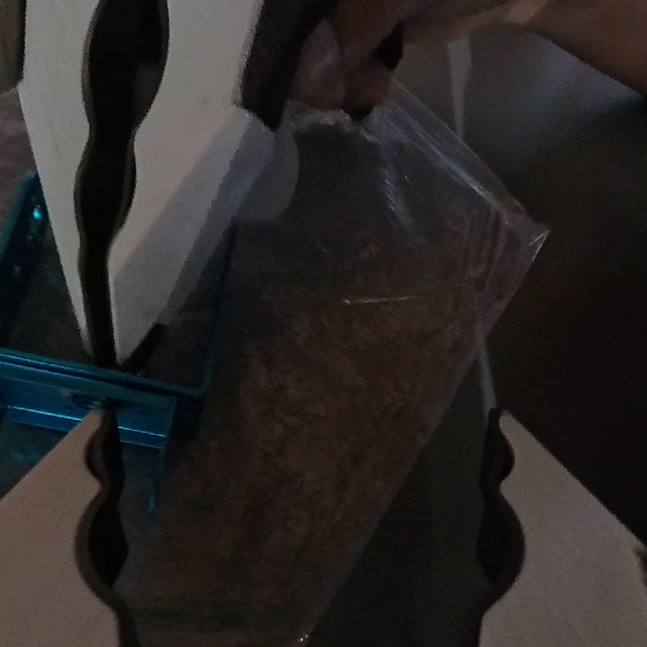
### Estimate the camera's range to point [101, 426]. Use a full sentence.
The z-distance from the camera to point [101, 426] is 11.7 cm.

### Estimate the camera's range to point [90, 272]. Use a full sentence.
The z-distance from the camera to point [90, 272] is 14.5 cm.

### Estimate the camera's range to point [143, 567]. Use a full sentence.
The z-distance from the camera to point [143, 567] is 13.8 cm.

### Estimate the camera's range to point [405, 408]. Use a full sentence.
The z-distance from the camera to point [405, 408] is 19.2 cm.

